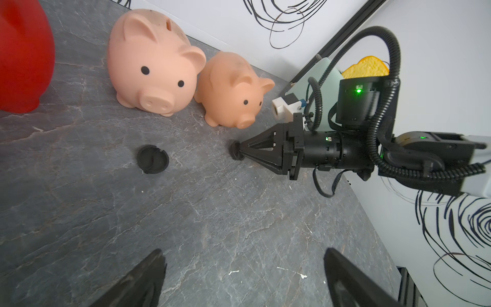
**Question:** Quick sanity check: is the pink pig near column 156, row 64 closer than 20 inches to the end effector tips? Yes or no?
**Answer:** yes

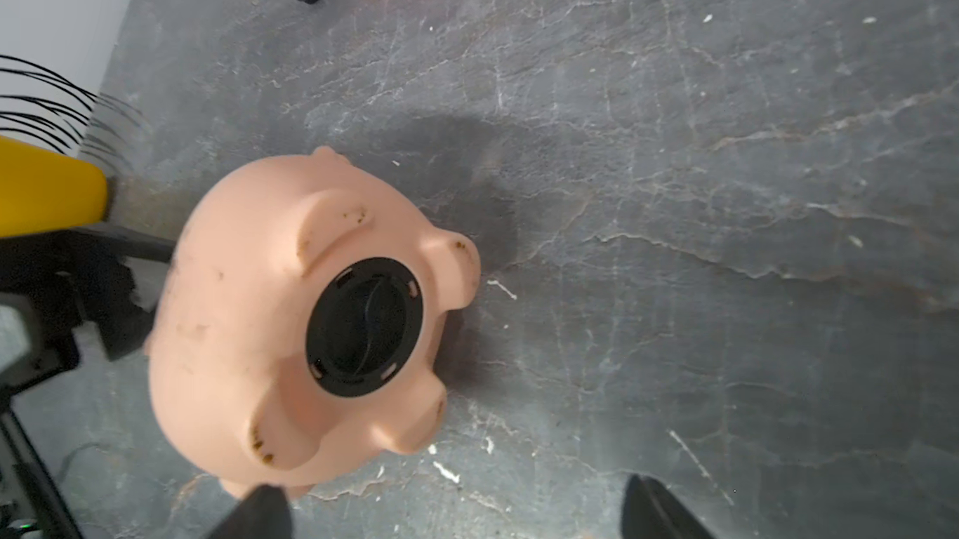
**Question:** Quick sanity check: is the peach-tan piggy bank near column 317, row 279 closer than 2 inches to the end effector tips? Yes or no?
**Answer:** no

